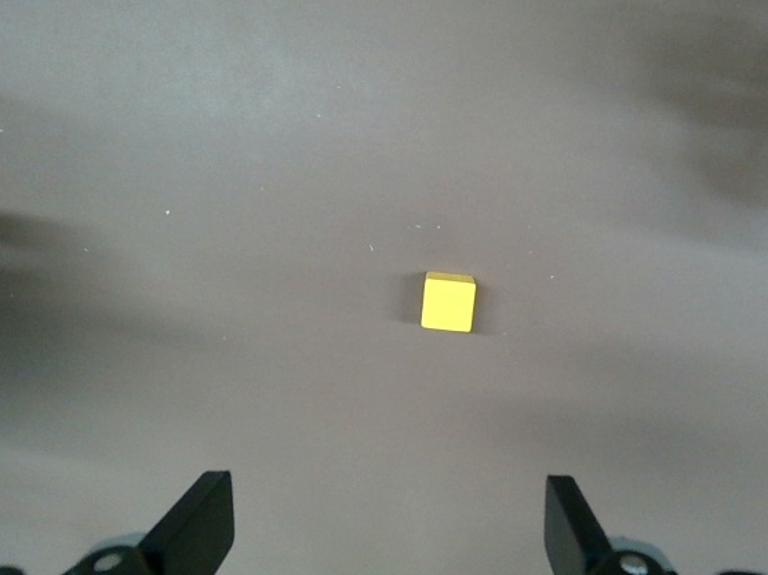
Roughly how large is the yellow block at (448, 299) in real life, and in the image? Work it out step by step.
Real size ≈ 5.7 cm
Endpoints: (446, 330), (451, 274)
Apparent size = √((451 − 446)² + (330 − 274)²) = 56 px
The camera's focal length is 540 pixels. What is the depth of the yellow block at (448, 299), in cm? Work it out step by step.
Distance = focal length × real size / apparent size = 540 × 5.7 / 56 = 55.0 cm
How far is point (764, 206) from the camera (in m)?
0.546
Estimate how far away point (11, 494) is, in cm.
63.9
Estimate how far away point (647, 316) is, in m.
0.573
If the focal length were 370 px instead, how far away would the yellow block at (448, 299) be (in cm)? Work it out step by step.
Distance = focal length × real size / apparent size = 370 × 5.7 / 56 = 37.7 cm
